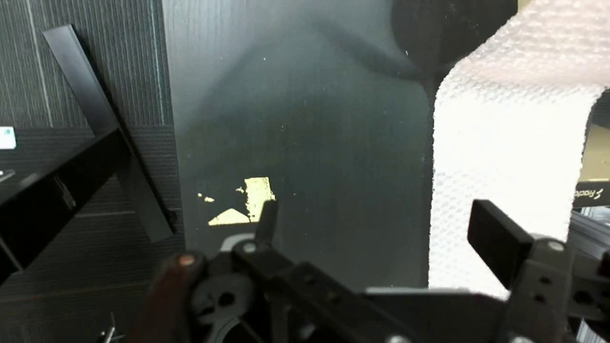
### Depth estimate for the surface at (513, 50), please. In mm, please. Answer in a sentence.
From the viewpoint of this photo, the surface at (513, 50) is 288 mm away.

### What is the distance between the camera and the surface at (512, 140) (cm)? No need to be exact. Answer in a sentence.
The distance from the camera to the surface at (512, 140) is 41 cm.

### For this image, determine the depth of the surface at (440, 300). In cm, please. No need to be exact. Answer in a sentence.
From the lens, the surface at (440, 300) is about 9 cm away.

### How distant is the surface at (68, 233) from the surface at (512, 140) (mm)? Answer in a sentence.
The surface at (512, 140) and the surface at (68, 233) are 1168 mm apart.

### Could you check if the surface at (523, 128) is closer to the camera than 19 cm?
Nope

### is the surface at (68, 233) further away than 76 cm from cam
Yep

